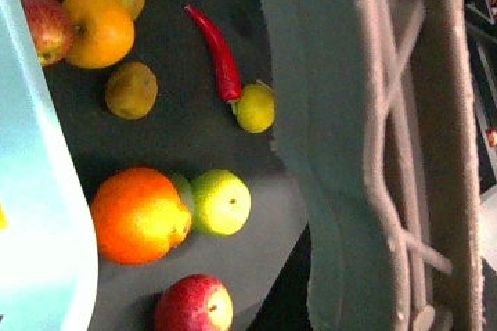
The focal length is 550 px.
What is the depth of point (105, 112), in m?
0.60
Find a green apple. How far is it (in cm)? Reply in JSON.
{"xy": [222, 198], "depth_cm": 64.5}
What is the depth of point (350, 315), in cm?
6.3
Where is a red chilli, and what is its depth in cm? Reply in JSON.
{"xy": [226, 65], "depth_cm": 78.9}
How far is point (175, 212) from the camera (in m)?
0.54
